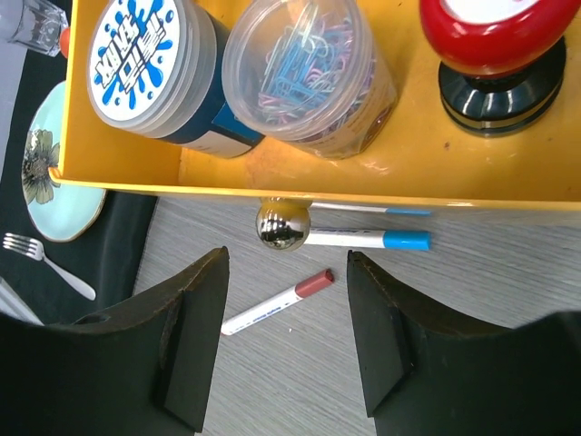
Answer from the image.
(1) If sunlight bounced off a mirror at the red-capped marker seen at (289, 297) and landed on the blue-capped marker seen at (396, 240), which way in the frame would the reflected light travel, right or left?
A) left B) right
Solution: B
(2) If you counted objects on each side of the photo's vertical midline, which side's count, left or right, would leave out the blue-capped marker seen at (396, 240)?
A) left B) right
Solution: A
